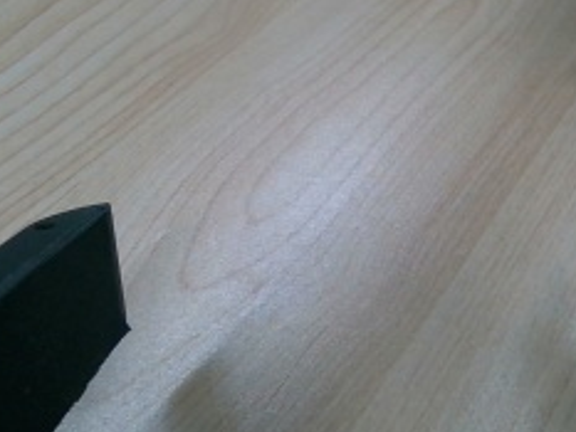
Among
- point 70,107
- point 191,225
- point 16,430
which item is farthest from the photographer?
point 70,107

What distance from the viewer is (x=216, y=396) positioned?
10.7 centimetres

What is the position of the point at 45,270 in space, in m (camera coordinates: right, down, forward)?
(-0.032, 0.007, 0.074)

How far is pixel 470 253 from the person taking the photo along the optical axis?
0.117 m

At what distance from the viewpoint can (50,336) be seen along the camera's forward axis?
7.5 cm

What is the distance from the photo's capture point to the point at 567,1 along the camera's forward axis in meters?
0.156

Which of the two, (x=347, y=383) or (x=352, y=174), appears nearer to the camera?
(x=347, y=383)

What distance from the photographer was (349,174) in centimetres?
13.2

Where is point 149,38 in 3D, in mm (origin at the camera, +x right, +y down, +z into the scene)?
(-43, -56, 169)

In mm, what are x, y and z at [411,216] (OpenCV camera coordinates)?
(29, 0, 124)

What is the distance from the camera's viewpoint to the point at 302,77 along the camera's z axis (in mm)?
152

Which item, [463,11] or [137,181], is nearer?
[137,181]

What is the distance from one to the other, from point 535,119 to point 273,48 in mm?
78

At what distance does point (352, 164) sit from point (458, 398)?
6.0 centimetres

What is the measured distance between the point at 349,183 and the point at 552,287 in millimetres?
51

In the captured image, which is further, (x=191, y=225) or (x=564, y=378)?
(x=191, y=225)

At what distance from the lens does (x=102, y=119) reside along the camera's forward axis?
0.152 meters

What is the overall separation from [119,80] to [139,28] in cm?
2.4

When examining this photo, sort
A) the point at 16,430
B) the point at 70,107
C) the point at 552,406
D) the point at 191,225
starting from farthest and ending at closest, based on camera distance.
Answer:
the point at 70,107, the point at 191,225, the point at 552,406, the point at 16,430

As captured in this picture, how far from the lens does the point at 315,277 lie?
4.66 inches

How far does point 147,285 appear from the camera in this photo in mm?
123

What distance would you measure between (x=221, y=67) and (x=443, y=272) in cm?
8.8
